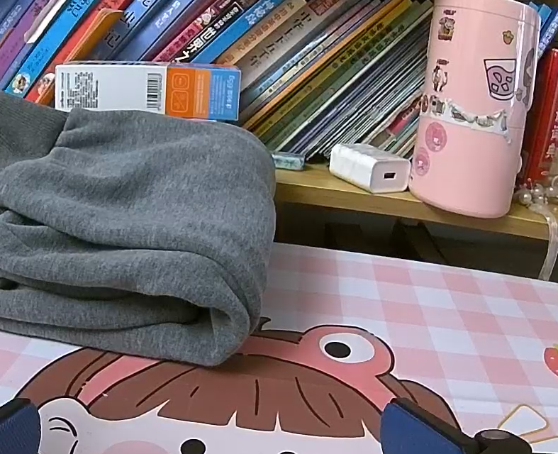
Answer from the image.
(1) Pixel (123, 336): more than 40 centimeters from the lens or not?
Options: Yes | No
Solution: No
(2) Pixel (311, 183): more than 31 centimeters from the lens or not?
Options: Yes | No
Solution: Yes
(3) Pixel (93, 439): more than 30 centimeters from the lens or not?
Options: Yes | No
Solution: No
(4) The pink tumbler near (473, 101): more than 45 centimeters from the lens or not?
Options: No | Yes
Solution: No
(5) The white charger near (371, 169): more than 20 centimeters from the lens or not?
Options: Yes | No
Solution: Yes
